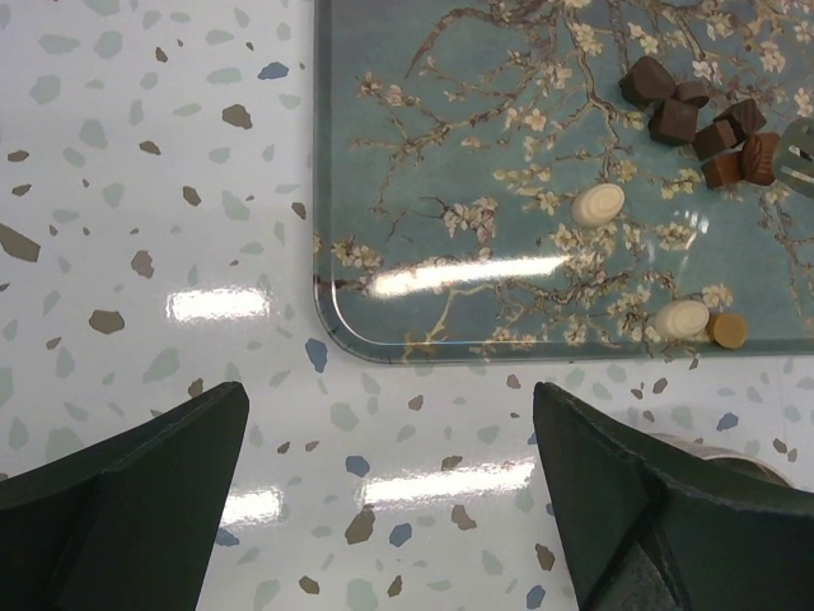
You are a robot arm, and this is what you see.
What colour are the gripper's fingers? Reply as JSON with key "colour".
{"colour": "black"}
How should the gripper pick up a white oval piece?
Gently, by its sides
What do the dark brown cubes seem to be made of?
Chocolate, by the look of them
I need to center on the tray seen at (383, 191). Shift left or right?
left
